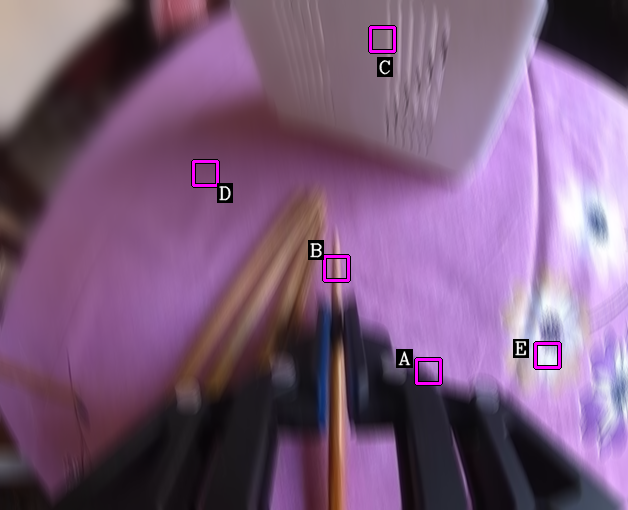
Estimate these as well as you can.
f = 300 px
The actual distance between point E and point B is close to 0.120 m.
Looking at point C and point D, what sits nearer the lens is point C.
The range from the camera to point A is 0.121 m.
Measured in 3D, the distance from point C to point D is 0.137 m.
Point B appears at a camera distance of 0.144 m.
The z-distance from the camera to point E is 0.110 m.
